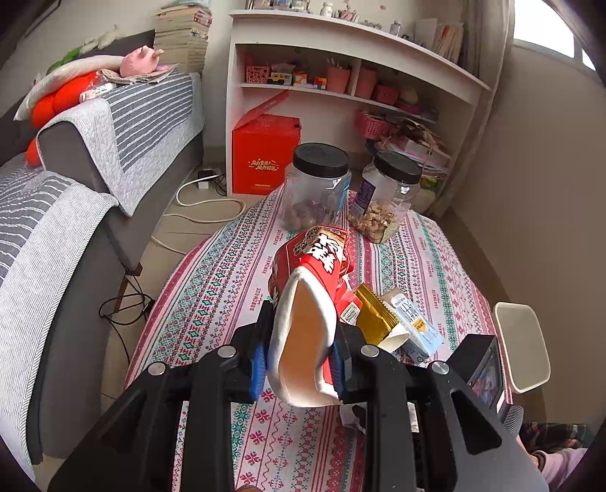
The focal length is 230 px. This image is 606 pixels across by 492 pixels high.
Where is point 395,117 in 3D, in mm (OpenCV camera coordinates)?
(472, -644, 930)

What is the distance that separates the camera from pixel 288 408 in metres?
0.236

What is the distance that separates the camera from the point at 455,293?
38.9cm

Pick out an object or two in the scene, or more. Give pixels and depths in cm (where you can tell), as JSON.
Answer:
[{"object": "red box", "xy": [265, 151], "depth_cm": 85.9}, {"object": "white bin", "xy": [523, 344]}, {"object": "grey sofa", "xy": [76, 212]}]

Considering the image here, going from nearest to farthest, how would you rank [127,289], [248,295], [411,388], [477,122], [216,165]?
[411,388]
[248,295]
[127,289]
[477,122]
[216,165]

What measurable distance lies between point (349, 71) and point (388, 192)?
81.1cm

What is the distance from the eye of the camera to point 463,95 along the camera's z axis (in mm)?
617

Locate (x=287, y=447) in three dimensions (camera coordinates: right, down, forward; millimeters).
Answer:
(-13, 229, 199)

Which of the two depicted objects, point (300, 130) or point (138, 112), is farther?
point (300, 130)

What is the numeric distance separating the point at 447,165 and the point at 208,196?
1.107 m

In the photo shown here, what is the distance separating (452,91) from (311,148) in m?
0.788

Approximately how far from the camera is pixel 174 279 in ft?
1.120

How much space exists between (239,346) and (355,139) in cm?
134.6

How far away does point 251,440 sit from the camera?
0.200 metres

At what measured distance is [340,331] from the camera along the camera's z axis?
8.9cm

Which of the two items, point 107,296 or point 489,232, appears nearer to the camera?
point 107,296

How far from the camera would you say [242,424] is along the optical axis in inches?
8.42

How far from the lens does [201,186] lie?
3.196ft
